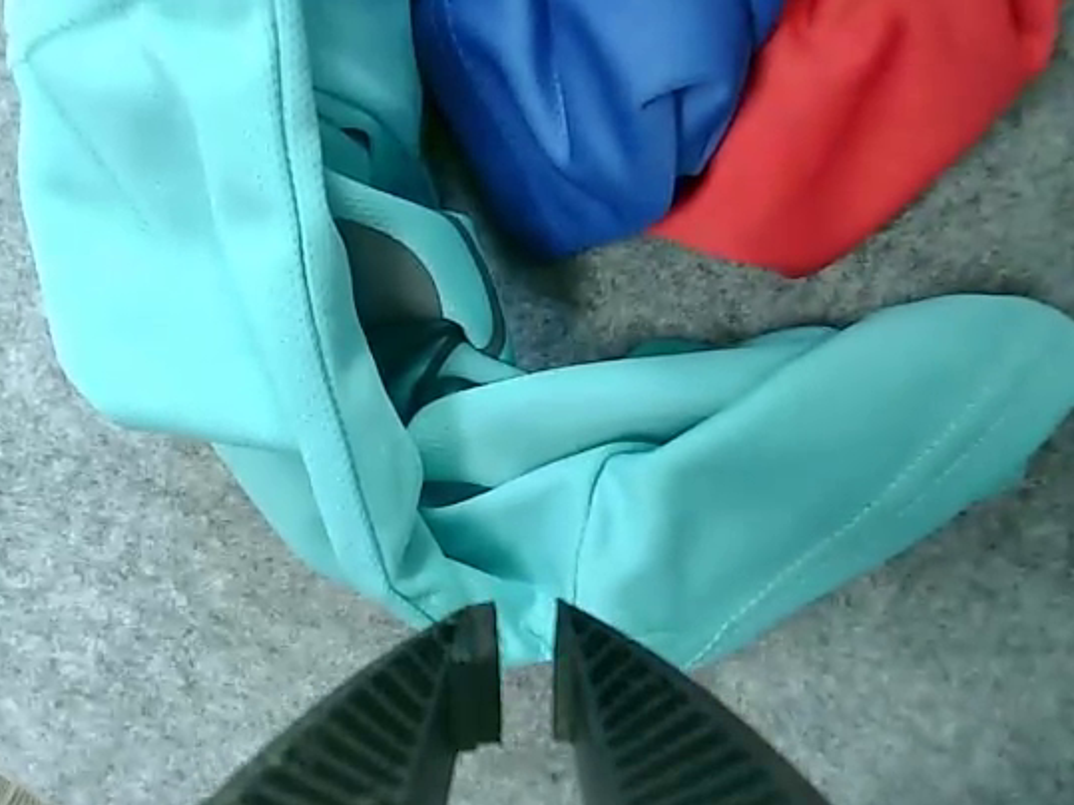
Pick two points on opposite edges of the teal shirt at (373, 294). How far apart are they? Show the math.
Actual span ≈ 19.9 cm
Edge pixels: (23, 128), (904, 547)
Apparent span = √((904 - 23)² + (547 - 128)²) = 976 px
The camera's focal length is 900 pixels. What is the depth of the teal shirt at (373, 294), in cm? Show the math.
Distance from the camera = focal length × actual span / apparent span = 900 × 19.9 / 976 = 18.4 cm
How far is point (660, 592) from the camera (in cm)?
19.0
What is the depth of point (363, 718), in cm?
10.7
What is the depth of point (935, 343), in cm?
18.1
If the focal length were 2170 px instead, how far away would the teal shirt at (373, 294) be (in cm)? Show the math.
Distance from the camera = focal length × actual span / apparent span = 2170 × 19.9 / 976 = 44.2 cm
